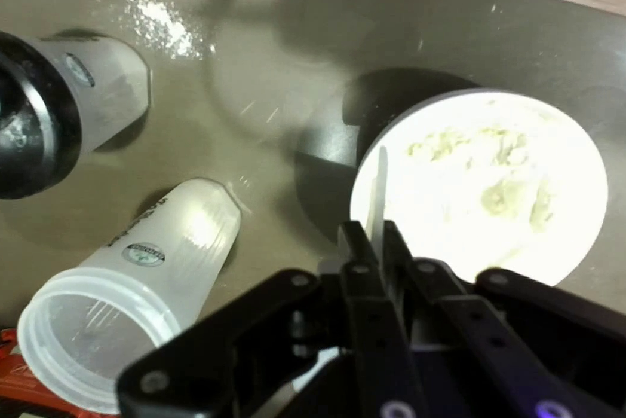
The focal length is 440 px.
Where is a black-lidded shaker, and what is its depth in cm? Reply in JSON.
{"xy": [29, 116], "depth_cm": 23.2}
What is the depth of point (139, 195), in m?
0.41
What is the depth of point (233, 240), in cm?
40.1
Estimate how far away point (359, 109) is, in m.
0.35
